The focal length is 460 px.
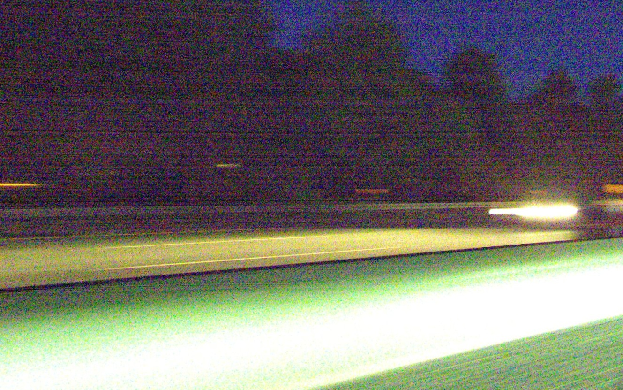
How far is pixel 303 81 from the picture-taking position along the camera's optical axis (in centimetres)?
3201

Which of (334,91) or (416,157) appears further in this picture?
(416,157)

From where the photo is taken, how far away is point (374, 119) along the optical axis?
28.0 meters

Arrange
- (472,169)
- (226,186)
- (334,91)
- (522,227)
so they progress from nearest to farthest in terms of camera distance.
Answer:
(522,227) < (226,186) < (334,91) < (472,169)

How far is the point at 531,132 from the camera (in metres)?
41.5

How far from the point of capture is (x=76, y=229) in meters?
17.9

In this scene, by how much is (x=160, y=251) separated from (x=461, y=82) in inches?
1523

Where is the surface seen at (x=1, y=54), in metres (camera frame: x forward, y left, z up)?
(22.56, 14.56, 6.38)

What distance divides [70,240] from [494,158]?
95.0ft

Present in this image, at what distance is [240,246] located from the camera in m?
11.7

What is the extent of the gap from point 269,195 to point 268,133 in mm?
3989

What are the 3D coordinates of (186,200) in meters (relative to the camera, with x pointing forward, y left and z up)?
(22.23, 5.86, -0.24)

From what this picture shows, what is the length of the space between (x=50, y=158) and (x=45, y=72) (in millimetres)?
5624

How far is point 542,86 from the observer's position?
52.6 meters

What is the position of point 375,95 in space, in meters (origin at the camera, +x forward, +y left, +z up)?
(27.88, -3.91, 5.88)

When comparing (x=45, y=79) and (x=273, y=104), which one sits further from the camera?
(x=273, y=104)

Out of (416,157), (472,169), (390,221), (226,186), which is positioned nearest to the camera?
(390,221)

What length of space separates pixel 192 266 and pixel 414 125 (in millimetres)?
22105

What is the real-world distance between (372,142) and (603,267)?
2514 centimetres

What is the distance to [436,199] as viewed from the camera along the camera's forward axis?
31.4m

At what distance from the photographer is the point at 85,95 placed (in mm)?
23104

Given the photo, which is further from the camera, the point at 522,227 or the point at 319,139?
the point at 319,139

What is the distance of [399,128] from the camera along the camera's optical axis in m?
30.0
